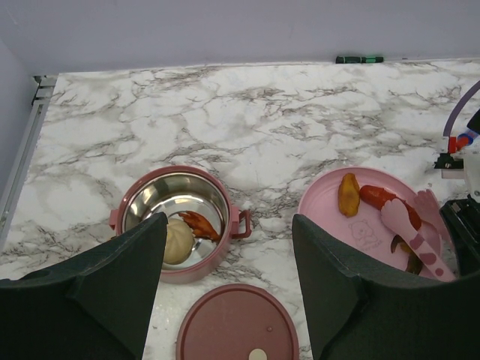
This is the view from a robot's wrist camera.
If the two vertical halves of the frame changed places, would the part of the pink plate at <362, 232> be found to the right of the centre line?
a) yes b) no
b)
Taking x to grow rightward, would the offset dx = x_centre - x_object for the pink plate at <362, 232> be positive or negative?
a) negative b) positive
a)
